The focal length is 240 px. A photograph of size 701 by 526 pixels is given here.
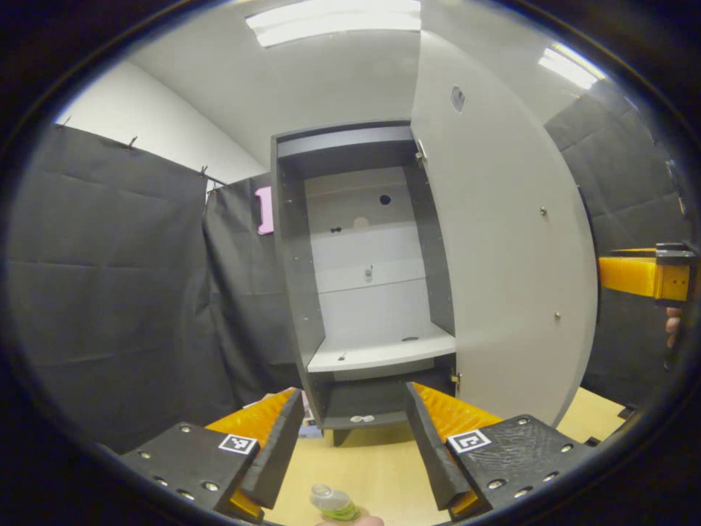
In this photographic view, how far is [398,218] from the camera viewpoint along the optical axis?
0.809m

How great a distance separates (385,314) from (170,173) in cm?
134.3

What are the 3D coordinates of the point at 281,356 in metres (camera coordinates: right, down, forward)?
(-0.349, 0.539, 1.060)

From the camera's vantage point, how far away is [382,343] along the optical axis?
0.650m

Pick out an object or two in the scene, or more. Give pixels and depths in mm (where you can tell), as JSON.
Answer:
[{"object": "small clear bottle", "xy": [332, 502]}, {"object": "dark grey cabinet", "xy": [297, 292], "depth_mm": 589}, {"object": "light wooden table", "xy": [377, 467]}]

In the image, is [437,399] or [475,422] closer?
[475,422]

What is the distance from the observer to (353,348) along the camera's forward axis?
2.084 feet

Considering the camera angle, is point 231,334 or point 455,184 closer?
point 455,184

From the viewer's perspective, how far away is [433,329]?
2.270ft

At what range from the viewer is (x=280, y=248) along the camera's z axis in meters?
0.529

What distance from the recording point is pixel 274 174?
1.742 feet

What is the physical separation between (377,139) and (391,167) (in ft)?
0.935

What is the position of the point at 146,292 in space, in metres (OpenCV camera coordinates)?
(-0.885, 0.140, 0.718)

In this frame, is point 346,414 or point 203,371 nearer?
point 346,414

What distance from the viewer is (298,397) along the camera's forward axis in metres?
0.119

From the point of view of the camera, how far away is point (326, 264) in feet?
2.657

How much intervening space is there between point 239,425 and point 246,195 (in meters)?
1.356

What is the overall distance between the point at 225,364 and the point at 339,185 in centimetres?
118.8
